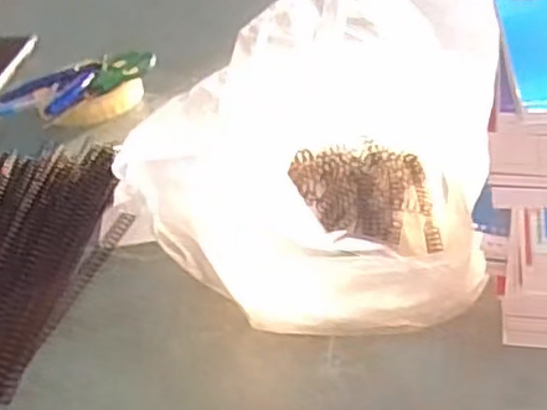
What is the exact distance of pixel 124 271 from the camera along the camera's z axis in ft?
2.039

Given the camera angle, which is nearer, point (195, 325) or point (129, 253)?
point (195, 325)

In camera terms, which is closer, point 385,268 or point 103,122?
point 385,268

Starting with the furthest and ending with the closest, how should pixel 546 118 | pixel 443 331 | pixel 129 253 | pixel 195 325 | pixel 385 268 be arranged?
pixel 129 253 > pixel 195 325 > pixel 443 331 > pixel 385 268 > pixel 546 118

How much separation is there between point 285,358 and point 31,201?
274mm

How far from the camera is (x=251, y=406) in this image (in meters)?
0.490

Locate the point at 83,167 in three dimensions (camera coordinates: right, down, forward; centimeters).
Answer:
(-16.9, -3.3, 70.1)

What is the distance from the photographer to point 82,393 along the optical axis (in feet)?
1.715

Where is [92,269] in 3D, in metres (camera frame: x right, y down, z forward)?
(-0.144, 0.052, 0.619)

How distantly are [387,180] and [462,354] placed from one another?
0.629 feet

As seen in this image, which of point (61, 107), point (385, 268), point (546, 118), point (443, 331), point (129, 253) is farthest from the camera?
point (61, 107)

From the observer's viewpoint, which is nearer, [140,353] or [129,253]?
[140,353]

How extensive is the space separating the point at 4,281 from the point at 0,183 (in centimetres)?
11.7

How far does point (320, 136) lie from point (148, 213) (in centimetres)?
18.0

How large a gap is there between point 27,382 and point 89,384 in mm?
43

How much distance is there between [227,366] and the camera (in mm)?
527

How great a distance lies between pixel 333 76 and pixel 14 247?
29.5 cm

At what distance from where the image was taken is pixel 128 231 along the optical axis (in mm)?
649

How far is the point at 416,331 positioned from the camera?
0.511 metres

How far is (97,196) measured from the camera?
2.219 ft

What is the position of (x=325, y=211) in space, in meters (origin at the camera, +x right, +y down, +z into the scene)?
(0.042, 0.005, 0.619)

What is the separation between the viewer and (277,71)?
0.645 m

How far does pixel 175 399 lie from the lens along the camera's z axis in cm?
50.8
